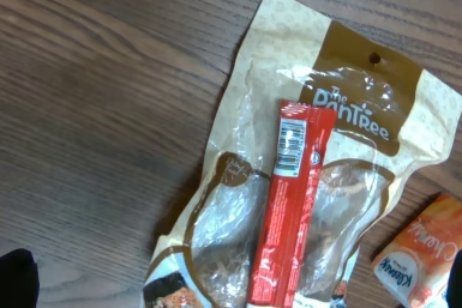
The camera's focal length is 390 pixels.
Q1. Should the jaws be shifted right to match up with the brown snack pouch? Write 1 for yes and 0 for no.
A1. 1

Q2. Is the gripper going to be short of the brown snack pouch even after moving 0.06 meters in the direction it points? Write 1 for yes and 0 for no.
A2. 1

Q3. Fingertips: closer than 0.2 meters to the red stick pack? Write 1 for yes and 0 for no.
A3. 1

